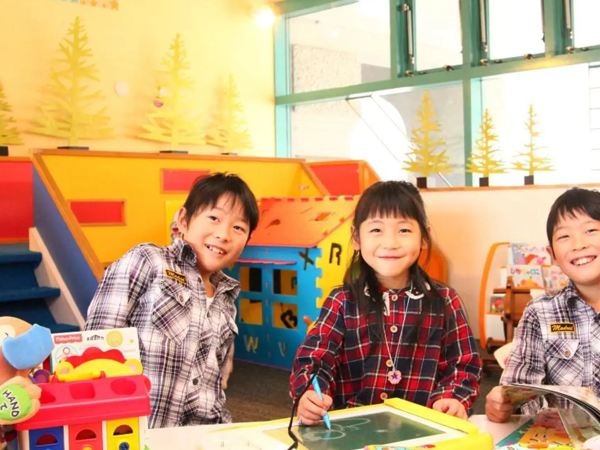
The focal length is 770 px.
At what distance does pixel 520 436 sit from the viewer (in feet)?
3.92

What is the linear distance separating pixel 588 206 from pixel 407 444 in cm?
68

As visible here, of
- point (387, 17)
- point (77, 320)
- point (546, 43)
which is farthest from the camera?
point (387, 17)

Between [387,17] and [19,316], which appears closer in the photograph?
[19,316]

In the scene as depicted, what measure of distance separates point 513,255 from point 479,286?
65 centimetres

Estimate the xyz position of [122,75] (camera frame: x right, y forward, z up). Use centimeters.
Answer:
(-138, 614, 117)

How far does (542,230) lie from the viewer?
497 cm

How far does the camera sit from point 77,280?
3.96 m

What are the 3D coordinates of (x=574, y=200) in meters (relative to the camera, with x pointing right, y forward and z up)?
(0.55, 1.50, 0.05)

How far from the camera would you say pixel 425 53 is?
6.09 m

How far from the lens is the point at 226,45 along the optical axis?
6.74 m

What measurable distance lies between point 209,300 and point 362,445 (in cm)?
81

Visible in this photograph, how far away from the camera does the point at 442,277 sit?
5.61 metres

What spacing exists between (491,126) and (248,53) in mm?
2548

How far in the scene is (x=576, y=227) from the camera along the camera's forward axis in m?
1.47

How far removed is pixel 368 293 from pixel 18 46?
4.78 m

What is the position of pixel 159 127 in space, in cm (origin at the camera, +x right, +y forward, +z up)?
(-111, 624, 78)

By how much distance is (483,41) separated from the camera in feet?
18.6

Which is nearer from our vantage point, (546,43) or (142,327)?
(142,327)

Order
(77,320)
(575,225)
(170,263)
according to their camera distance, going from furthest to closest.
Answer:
(77,320), (170,263), (575,225)

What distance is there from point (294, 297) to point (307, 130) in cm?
280

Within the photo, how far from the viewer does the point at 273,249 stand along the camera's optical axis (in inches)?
180

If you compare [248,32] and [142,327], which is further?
[248,32]
